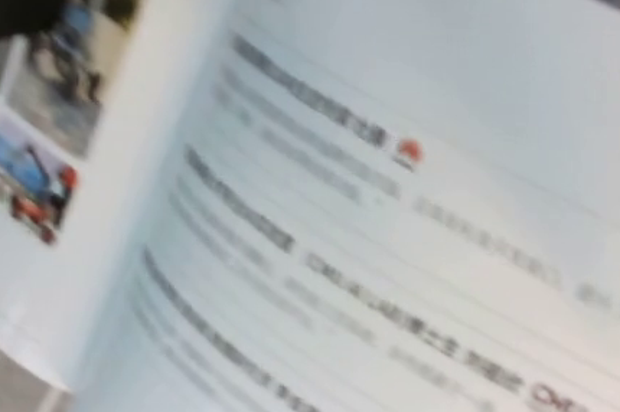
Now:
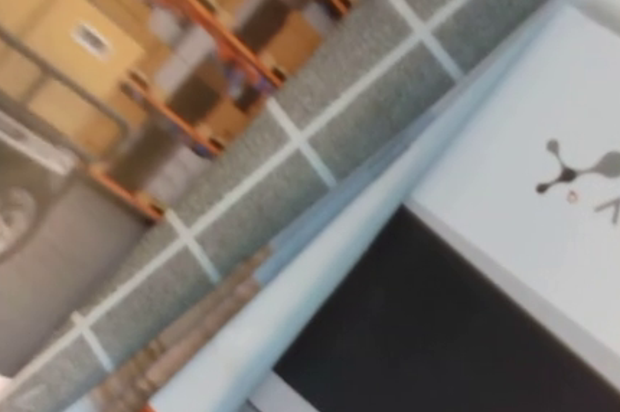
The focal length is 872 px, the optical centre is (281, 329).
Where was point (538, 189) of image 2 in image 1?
out of view
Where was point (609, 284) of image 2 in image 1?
out of view
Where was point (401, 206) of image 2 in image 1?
out of view
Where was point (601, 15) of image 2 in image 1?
out of view
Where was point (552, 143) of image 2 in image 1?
out of view
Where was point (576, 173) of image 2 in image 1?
out of view
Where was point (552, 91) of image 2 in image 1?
out of view
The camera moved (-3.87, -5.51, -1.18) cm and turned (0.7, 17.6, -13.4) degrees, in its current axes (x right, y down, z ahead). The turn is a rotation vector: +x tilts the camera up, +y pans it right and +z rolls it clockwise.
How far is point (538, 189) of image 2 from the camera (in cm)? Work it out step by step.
In image 1: out of view, so can't triangulate
Depth by eye ~ 20.2 cm
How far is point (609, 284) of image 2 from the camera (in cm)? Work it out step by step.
In image 1: out of view, so can't triangulate
Depth by eye ~ 20.0 cm
